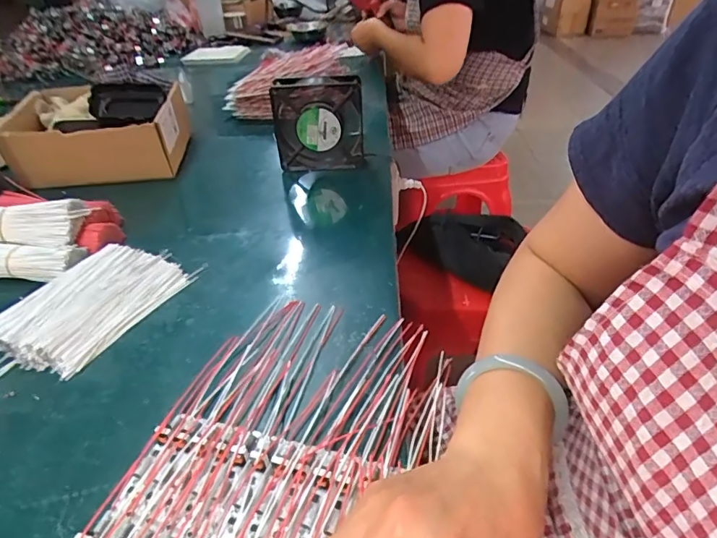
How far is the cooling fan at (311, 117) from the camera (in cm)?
64.2
